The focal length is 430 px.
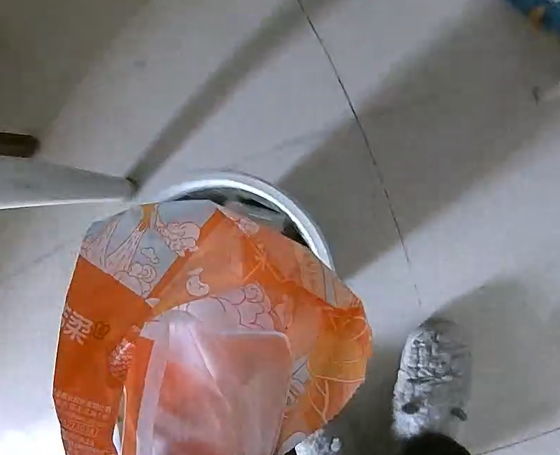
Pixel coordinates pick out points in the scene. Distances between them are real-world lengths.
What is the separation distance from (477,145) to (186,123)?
1.566ft

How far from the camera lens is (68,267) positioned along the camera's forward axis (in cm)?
76.4

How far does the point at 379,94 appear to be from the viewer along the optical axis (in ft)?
2.172

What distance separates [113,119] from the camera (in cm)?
74.3

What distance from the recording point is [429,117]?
64.7cm

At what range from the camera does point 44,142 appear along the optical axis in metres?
0.774

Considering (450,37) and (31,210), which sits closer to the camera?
(450,37)

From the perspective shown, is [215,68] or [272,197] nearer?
[272,197]

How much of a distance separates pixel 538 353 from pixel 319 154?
1.602 feet

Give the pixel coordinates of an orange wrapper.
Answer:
[206, 335]

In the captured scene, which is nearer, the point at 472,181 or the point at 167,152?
the point at 472,181

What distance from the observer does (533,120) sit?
0.615 m

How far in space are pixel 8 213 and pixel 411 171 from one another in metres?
0.789

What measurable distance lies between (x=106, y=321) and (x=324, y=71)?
64.5 cm

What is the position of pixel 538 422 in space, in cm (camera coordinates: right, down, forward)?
(47.5, 30.5, 60.7)

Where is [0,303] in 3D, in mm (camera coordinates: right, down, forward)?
(-619, 141, 802)

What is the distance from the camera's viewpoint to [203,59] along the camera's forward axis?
713mm

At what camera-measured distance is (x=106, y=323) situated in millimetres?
112
